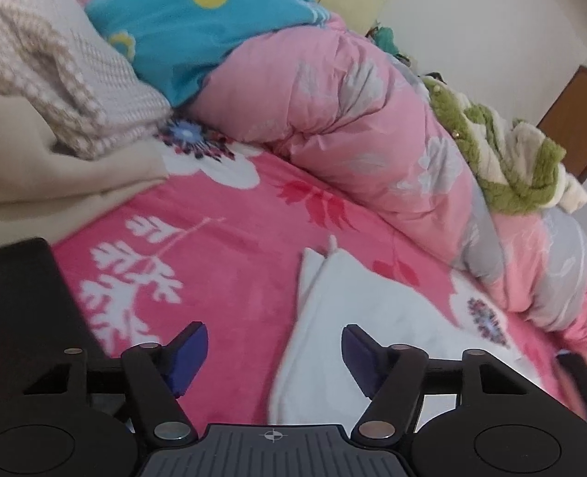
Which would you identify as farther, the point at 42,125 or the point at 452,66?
the point at 452,66

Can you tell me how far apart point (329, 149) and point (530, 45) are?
9.124 ft

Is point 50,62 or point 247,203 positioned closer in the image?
point 50,62

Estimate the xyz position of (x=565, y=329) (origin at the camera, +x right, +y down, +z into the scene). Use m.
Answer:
(0.778, 0.248, 0.729)

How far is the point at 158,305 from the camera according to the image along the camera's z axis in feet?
0.76

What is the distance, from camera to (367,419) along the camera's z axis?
0.07 meters

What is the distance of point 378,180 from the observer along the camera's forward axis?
529 mm

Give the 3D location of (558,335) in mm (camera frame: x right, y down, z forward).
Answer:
(788, 275, 772)

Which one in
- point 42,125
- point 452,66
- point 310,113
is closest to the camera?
point 42,125

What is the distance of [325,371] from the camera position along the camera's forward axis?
251mm

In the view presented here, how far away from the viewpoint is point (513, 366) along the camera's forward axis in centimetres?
45.4

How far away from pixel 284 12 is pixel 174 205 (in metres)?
0.37

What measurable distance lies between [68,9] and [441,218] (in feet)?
2.04

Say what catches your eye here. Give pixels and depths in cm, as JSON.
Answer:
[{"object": "pink quilt", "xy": [366, 98], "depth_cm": 49.5}, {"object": "pink bed cover", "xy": [227, 241], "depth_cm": 32.8}]

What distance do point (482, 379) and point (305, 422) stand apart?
15.7 cm

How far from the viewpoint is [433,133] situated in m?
0.54

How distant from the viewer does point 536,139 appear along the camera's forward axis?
1.598ft

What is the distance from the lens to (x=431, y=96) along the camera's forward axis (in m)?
0.63
